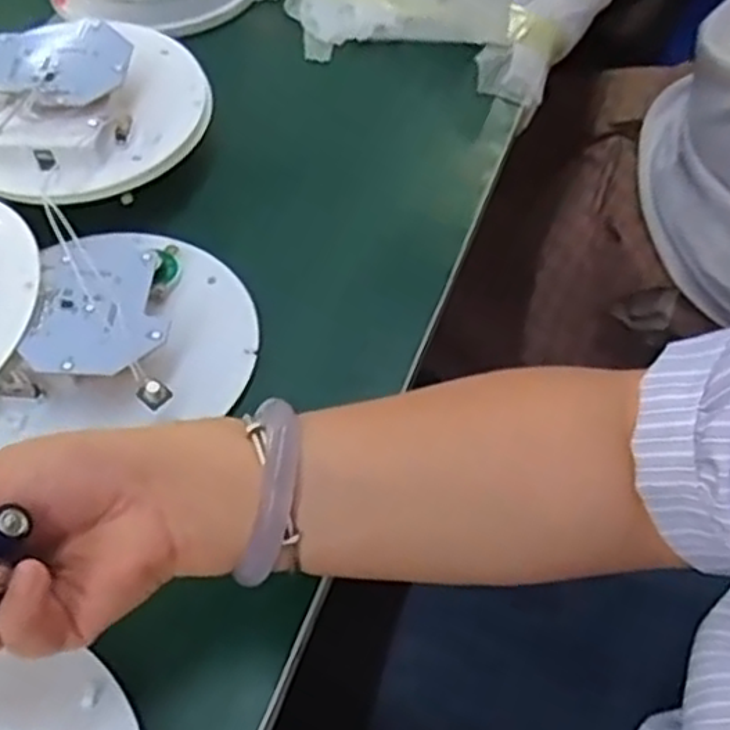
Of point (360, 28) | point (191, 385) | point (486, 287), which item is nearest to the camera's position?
point (191, 385)

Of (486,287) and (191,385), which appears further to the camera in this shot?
(486,287)

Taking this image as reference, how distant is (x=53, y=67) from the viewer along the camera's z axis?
0.476m

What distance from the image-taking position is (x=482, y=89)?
0.576 metres

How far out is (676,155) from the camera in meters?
0.709

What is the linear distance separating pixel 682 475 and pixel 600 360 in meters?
0.424

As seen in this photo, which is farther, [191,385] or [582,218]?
[582,218]

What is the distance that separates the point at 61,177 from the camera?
46.7cm

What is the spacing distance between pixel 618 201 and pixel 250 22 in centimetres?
32.5

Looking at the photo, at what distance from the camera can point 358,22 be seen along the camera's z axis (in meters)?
0.599

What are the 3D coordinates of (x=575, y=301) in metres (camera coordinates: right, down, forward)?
(0.179, -0.054, 0.723)

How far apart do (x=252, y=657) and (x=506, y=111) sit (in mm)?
388

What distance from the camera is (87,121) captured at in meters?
0.461

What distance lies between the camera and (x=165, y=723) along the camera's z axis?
34.4 cm

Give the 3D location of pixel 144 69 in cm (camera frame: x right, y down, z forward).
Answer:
(-12.9, -17.3, 50.7)

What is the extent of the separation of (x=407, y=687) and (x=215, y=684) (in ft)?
0.590

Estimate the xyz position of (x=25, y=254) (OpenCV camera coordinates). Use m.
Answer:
(-0.170, -0.056, 0.433)

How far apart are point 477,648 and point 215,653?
7.33 inches

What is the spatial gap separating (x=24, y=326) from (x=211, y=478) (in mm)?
162

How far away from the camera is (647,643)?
46.1cm

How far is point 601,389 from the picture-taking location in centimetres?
34.9

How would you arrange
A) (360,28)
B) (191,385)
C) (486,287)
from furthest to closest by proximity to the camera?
(486,287), (360,28), (191,385)

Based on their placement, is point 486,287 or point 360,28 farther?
point 486,287
